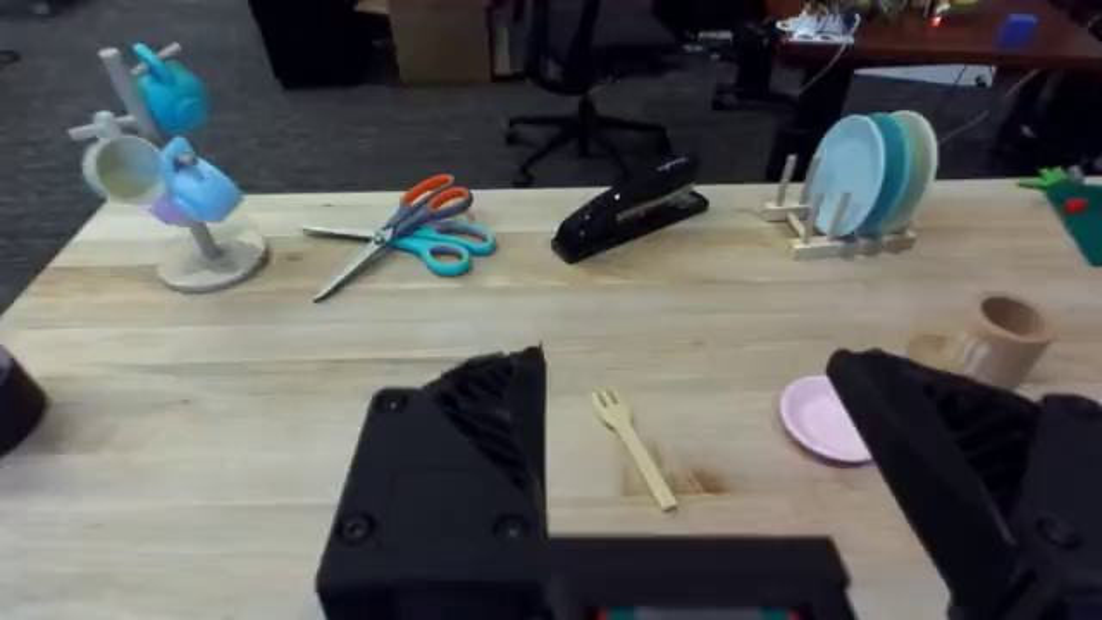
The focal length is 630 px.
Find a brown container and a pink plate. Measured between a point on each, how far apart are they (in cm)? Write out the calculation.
Brown container: at (1002, 336), depth ~ 45.9 cm
Pink plate: at (818, 419), depth ~ 47.2 cm
Gap across the image ~ 14.4 cm
Depth gap = 47.2 - 45.9 = 1.3 cm
Straight-line distance = sqrt(gap across the image**2 + depth gap**2) = sqrt(14.4**2 + 1.3**2) = 14.5 cm
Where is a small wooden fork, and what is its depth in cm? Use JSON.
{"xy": [636, 450], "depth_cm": 45.6}
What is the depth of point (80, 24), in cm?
372.2
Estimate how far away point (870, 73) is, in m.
3.074
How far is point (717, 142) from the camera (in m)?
2.599
